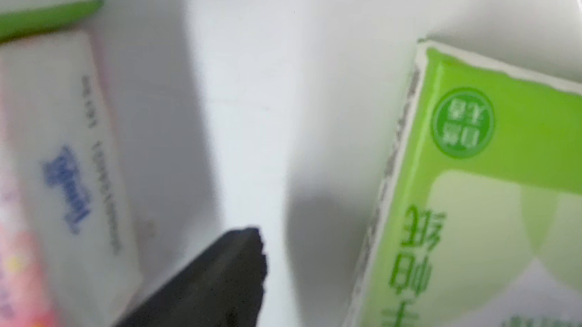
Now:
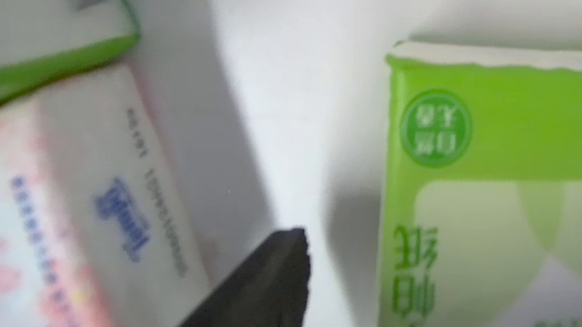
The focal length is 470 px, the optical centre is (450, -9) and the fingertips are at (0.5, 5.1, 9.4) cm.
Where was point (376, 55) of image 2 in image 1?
[349, 54]
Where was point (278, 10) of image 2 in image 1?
out of view
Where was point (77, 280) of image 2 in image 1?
[15, 247]
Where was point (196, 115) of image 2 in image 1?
[152, 91]
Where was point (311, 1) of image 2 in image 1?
out of view
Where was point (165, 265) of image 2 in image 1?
[102, 241]
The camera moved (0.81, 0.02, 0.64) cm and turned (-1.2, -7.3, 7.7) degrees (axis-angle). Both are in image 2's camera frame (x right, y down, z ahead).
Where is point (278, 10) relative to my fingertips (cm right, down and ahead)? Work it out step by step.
Same point in image 1: out of view, so can't triangulate
Estimated depth ≈ 10.3 cm
Right of the camera = (x - centre x) × depth / focal length = (278 - 450) × 10.3 / 470 = -3.8 cm
Down from the camera = (y - centre y) × depth / focal length = (10 - (-9)) × 10.3 / 470 = 0.4 cm
From the fingertips = (right, down, depth) - fingertips = (-3.8, 0.4, 10.3) - (0.5, 5.1, 9.4) = (-4.3, -4.7, 0.9) cm
Is that point where the fingertips would close? no
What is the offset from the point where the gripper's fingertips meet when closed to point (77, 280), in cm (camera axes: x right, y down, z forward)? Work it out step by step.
Same point in image 1: (15, 247)
Lens distortion: small
With the camera's turn undone = (15, 247) rotated by (1.2, 7.3, -7.7) degrees = (151, 257)
Disparity in x = 151 - 77 = 74 px
Pixels from centre = 151 - 450 = -299 px
Depth = (focal length × move right - pixels from centre × move ahead) / disparity = (470 × 0.81 - (-299) × 0.64) / 74 = (380.7 - (-191.36)) / 74 = 572.06 / 74 = 7.7 cm
Right of the camera ≈ -6.2 cm
Down from the camera ≈ 4.5 cm
From the fingertips = (right, down, depth) - fingertips = (-6.2, 4.5, 7.7) - (0.5, 5.1, 9.4) = (-6.7, -0.6, -1.7) cm
Is that point where the fingertips would close? no
